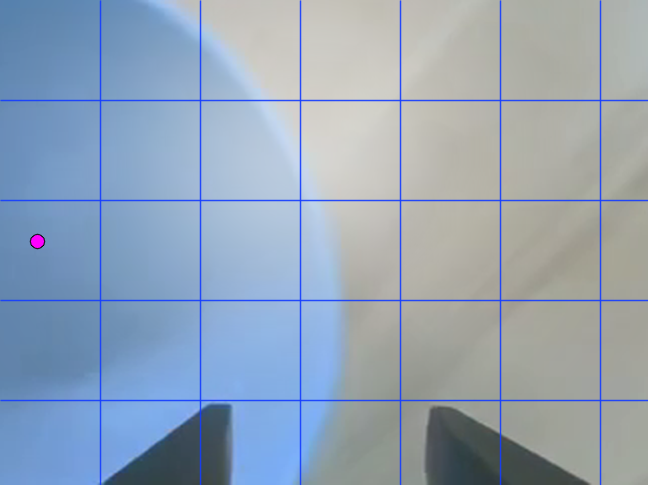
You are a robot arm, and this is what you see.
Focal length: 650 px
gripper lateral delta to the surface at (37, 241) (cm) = 8.6 to the left
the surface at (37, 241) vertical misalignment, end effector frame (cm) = 1.1 up
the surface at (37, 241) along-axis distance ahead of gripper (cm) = 10.1
